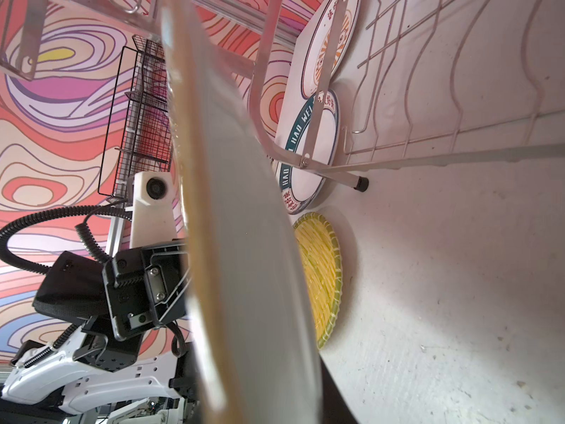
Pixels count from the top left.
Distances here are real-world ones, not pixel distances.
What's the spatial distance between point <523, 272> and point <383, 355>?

Estimated: 12.3 cm.

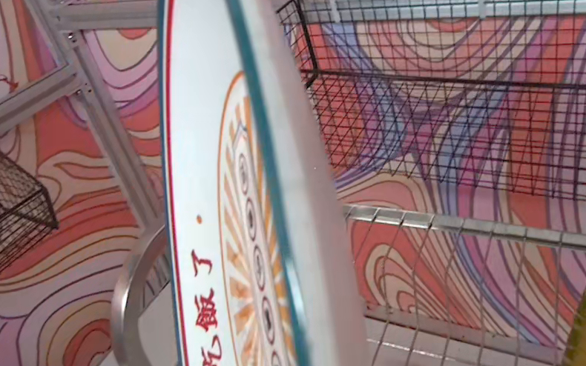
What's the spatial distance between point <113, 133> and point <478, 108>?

Estimated: 59.7 cm.

